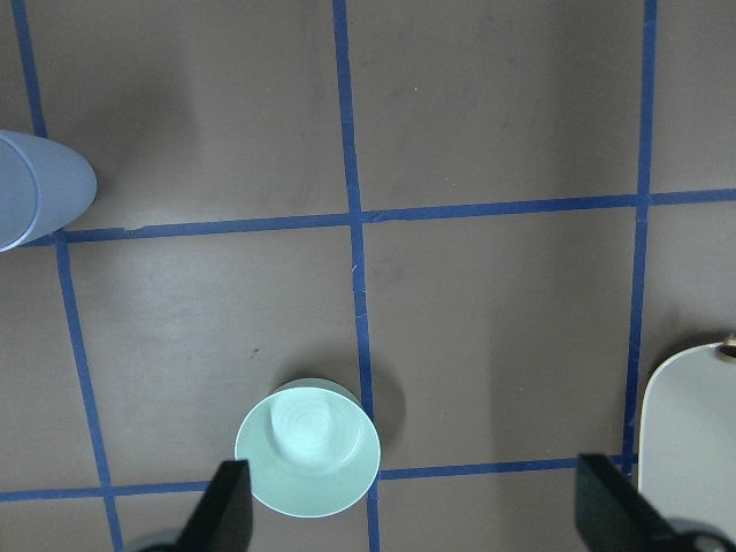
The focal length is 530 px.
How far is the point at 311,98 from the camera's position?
41.0 cm

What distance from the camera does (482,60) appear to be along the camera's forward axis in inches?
15.97

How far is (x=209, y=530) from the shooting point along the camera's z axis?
111 millimetres

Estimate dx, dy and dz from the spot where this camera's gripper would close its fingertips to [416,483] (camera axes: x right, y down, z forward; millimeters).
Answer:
(31, 130, 327)

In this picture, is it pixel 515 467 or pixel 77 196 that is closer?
pixel 77 196

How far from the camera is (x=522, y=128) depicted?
1.369 ft

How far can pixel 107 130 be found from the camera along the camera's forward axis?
1.358 feet

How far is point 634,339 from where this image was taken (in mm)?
459

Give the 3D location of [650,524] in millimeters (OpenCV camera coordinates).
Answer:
(59, 52, 111)

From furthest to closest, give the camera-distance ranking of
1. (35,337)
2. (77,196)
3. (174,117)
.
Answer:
(35,337) → (174,117) → (77,196)

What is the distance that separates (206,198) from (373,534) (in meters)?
0.34

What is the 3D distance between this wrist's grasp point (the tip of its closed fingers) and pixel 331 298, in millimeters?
292

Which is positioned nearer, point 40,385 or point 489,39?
point 489,39

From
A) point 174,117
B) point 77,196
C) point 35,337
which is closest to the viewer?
point 77,196

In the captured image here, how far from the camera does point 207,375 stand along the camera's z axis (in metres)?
0.46

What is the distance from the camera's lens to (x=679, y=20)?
401 mm

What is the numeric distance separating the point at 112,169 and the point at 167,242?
2.74 inches

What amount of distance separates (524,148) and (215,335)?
29.6 cm

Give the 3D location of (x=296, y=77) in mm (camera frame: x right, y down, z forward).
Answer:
(-56, -153, 407)

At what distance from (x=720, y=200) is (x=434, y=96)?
0.25m

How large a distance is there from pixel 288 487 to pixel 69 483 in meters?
0.20

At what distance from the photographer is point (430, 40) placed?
402 millimetres

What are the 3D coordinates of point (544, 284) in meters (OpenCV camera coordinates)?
(0.146, 0.006, 0.447)

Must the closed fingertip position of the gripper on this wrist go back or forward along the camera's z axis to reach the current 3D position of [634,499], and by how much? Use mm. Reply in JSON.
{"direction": "back", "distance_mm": 41}

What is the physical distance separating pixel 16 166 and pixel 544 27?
0.37m

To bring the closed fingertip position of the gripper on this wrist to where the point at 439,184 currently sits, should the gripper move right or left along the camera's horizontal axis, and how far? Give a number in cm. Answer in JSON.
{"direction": "right", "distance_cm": 4.4}

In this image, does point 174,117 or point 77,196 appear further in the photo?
point 174,117
